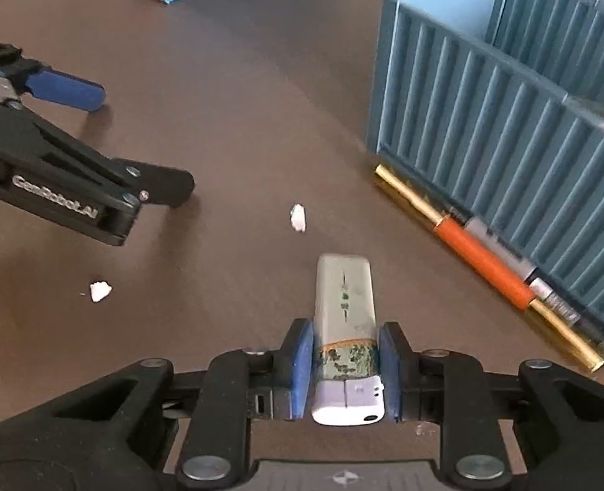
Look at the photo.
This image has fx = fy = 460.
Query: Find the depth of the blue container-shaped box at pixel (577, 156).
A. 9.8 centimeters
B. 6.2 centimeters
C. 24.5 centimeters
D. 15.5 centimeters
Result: D
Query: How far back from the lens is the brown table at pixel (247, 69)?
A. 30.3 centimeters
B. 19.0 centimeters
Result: A
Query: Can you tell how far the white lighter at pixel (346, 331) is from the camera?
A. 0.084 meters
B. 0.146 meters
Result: B
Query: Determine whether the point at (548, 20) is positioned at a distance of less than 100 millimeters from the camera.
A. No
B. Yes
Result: A
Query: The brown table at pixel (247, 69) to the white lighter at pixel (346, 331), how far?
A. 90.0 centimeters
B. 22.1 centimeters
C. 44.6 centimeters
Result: B
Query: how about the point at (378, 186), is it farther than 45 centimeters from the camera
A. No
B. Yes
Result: A
